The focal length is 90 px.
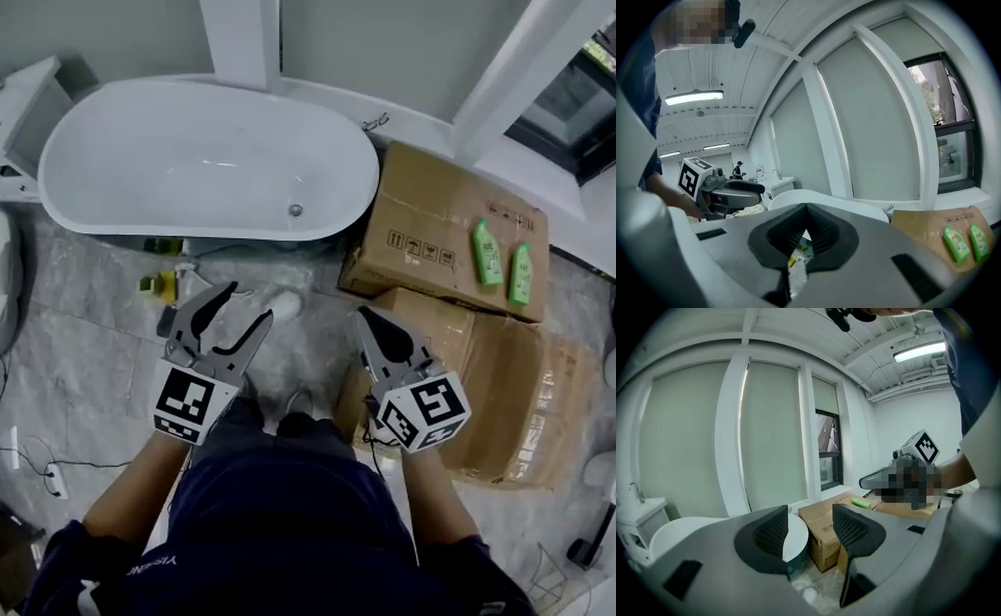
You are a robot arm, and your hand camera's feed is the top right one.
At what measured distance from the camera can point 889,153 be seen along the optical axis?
2.356ft

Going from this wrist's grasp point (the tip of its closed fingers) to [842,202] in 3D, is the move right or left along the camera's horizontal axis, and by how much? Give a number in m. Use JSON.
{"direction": "right", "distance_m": 0.366}

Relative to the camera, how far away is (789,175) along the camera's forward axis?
194.6 cm

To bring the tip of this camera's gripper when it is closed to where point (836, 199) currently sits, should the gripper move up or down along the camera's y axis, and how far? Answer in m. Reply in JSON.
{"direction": "down", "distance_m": 0.441}

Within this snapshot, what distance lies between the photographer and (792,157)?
1.783 meters

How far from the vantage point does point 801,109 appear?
1.429 meters

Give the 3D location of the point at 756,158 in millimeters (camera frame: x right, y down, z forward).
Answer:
(-2017, 63, 3225)

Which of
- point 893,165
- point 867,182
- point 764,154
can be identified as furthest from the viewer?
point 764,154

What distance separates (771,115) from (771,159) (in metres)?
1.150

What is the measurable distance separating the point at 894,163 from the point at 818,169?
95.8 cm

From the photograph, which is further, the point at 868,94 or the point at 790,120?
the point at 790,120

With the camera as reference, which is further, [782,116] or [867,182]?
[782,116]

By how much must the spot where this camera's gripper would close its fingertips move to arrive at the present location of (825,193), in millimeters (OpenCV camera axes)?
(252, 511, 1208)

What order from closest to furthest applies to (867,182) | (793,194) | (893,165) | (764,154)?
(893,165) → (867,182) → (793,194) → (764,154)

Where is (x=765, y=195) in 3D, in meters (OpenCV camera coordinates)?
(-0.869, 0.783, 1.619)

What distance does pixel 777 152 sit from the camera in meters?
2.177

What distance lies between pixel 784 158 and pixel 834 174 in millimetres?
1294

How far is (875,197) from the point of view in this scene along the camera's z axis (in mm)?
863

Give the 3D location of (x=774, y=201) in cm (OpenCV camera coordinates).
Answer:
(-44.2, 56.7, 102.4)

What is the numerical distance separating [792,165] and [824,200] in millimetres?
993

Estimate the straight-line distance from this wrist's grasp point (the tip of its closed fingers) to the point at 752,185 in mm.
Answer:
198

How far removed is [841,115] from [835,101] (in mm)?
208

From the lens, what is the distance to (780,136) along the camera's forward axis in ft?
6.634

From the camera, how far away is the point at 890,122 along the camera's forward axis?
659 millimetres

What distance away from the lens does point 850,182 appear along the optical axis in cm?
105.2

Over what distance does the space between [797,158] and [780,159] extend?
724 millimetres

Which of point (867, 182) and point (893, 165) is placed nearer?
point (893, 165)
